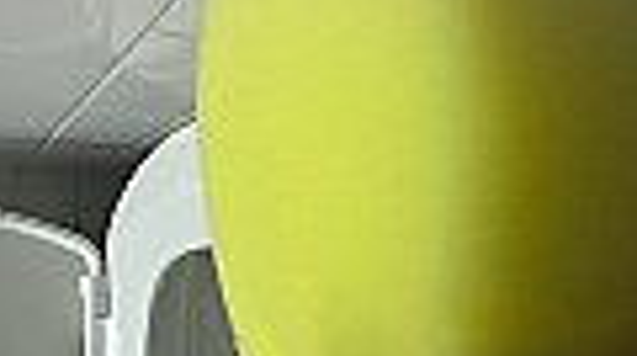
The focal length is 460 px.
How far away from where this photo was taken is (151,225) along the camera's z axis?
1.209 feet

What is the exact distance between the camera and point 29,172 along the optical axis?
0.69 meters

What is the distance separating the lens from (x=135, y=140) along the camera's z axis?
51.3cm

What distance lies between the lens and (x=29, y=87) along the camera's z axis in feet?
1.10

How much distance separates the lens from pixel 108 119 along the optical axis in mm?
422

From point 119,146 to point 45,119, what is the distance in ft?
0.39

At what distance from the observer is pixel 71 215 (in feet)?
2.36

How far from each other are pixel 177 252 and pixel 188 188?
0.169 ft

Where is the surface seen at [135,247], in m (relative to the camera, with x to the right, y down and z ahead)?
(-0.155, 0.059, 0.393)

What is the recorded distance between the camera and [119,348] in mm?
412

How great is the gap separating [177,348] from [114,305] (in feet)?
0.23

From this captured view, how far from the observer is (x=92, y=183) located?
74.0 centimetres

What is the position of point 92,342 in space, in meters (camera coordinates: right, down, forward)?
(-0.209, 0.153, 0.427)

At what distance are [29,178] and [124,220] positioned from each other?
0.39 m

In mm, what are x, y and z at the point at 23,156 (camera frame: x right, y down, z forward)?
(-362, -26, 575)

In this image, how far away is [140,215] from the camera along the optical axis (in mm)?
385
